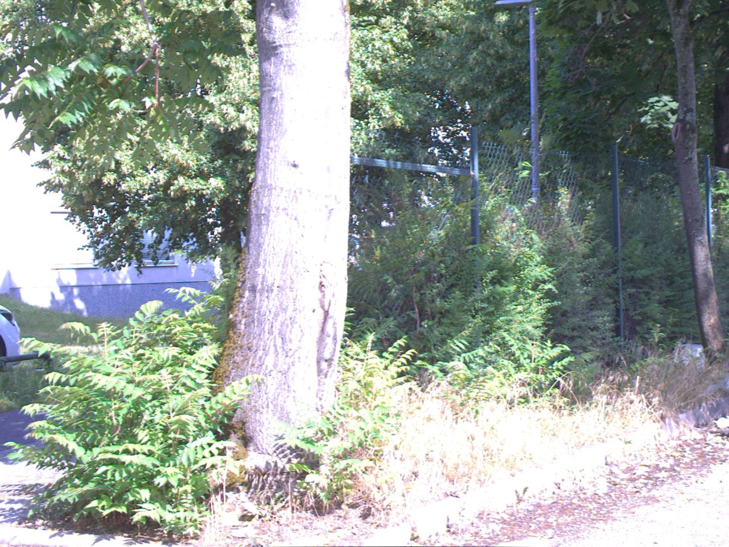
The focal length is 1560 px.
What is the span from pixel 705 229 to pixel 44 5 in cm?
650

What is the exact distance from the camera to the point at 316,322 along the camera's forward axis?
26.3 ft

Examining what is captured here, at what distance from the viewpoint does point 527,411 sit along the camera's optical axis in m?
10.3

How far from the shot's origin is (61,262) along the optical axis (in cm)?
3979

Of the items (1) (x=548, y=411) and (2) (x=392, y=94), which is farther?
(2) (x=392, y=94)

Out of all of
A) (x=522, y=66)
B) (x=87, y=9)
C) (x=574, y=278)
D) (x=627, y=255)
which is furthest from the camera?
(x=522, y=66)

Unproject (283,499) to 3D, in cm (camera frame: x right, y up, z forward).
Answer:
(-40, -112, 777)

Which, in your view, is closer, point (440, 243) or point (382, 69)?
point (440, 243)

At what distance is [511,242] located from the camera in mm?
11609

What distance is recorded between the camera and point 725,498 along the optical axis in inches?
350

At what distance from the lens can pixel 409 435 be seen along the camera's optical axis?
8.36 meters

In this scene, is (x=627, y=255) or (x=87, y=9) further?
(x=627, y=255)

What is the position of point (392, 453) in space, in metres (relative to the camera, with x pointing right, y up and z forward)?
(0.15, -0.92, 8.00)

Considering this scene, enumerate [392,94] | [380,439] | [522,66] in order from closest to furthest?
1. [380,439]
2. [522,66]
3. [392,94]

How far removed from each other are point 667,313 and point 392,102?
395 inches

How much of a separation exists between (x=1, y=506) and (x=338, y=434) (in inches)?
91.7

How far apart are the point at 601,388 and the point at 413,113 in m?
12.4

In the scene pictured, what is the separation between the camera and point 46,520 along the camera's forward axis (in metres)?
8.28

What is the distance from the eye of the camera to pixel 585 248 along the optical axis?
12.8 meters

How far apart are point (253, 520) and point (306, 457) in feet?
1.37

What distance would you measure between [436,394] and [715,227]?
299 inches

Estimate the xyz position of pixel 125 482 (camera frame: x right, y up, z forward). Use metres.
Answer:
(-1.21, -1.05, 7.93)

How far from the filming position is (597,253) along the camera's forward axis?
12877 millimetres
